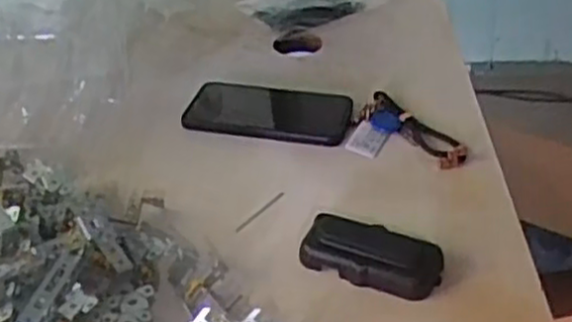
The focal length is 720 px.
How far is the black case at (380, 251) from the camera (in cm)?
56.5
